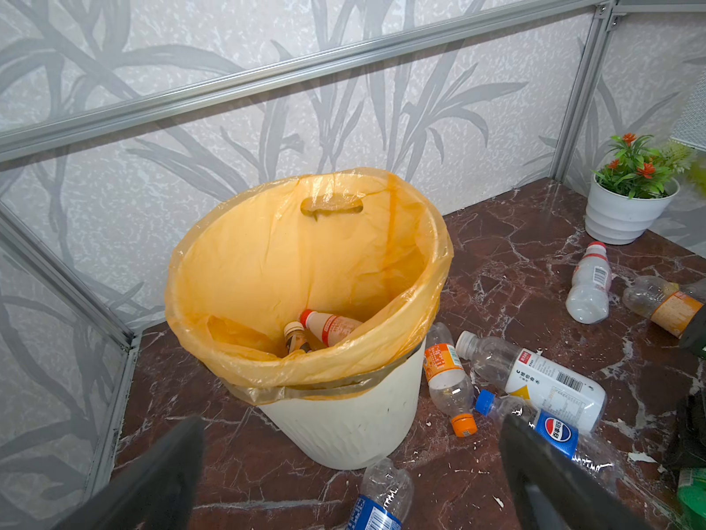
<question>I need to know: is pixel 223,135 over 30 cm from the camera?
A) Yes
B) No</question>
<answer>A</answer>
<question>which one closer to camera, pixel 337,368 or pixel 48,430?
A) pixel 337,368
B) pixel 48,430</question>
<answer>A</answer>
<question>In terms of distance from the camera, by what margin does pixel 488,35 exceed pixel 666,329?
A) 25 cm
B) 13 cm</question>
<answer>B</answer>
<question>What distance is pixel 42,190 from the camera at?
A) 11 cm
B) 101 cm
C) 49 cm
D) 24 cm</question>
<answer>C</answer>
<question>I'd like the distance from the camera to pixel 30,126.
A) 20 cm
B) 30 cm
C) 43 cm</question>
<answer>C</answer>
<question>Pixel 666,329 is how far from pixel 337,368?
A) 58 cm
B) 201 cm
C) 108 cm</question>
<answer>A</answer>
